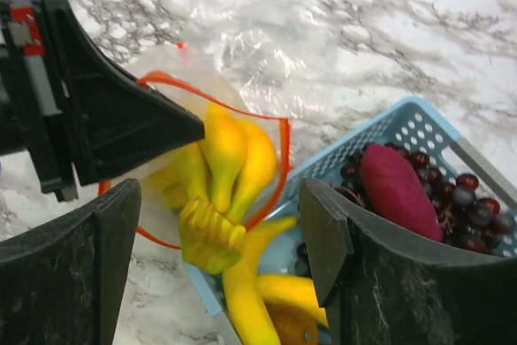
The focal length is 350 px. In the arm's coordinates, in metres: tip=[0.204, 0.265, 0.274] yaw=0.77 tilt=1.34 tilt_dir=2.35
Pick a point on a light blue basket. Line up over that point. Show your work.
Light blue basket: pixel (412, 125)
Where the gripper would land: (231, 238)
Gap right in the picture ≈ 0.197 m
Gap up in the picture ≈ 0.134 m
Picture right, in the arm's axes = (cos(yaw), sin(yaw)) = (cos(0.77), sin(0.77)) = (0.718, 0.696)
Picture up, in the arm's axes = (-sin(yaw), cos(yaw)) = (-0.696, 0.718)
Move = gap right × picture right + gap up × picture up = 0.197 × (0.718, 0.696) + 0.134 × (-0.696, 0.718) = (0.048, 0.233) m
New position = tip + move = (0.204, 0.265) + (0.048, 0.233) = (0.252, 0.498) m
Length of the move = √(0.048² + 0.233²) = 0.238 m
Lined up before the move (within 0.02 m)? 0.238 ≥ 0.02, so no
